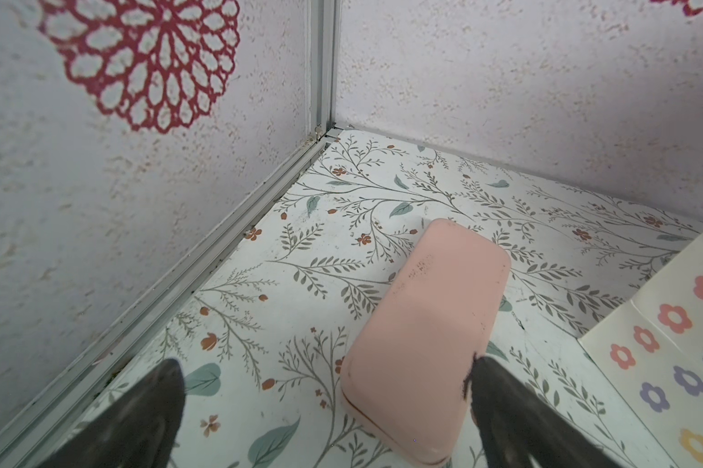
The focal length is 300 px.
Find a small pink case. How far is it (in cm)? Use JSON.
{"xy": [407, 364], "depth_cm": 17.9}
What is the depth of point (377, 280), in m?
0.26
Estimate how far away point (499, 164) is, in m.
0.43
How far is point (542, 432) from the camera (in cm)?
6.4
